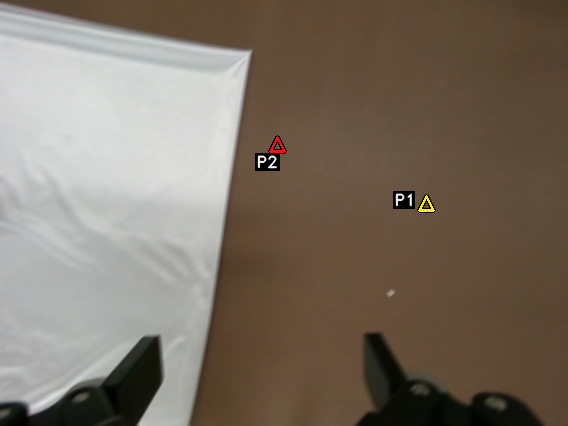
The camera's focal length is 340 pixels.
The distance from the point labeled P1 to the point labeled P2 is 269 millimeters.
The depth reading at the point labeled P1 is 576 millimeters.
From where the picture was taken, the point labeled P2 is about 565 millimeters away.
